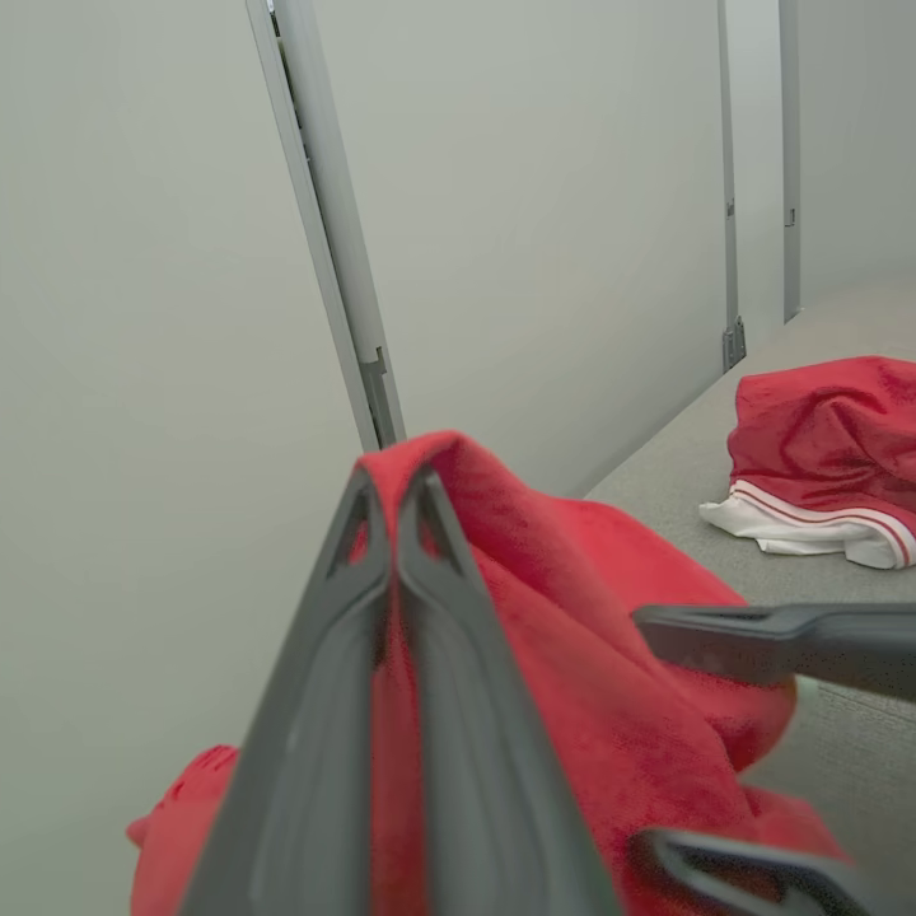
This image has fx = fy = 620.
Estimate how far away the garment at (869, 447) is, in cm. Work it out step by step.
Real span ≈ 15.3 cm
Opposite edges: (853, 560), (882, 358)
Span in the image = √((882 − 853)² + (560 − 358)²) = 204 px
Distance from the camera = focal length × real span / span in the image = 620 × 15.3 / 204 = 46.5 cm
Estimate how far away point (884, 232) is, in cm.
121.1
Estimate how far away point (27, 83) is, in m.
0.466
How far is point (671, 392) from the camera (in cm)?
133.5
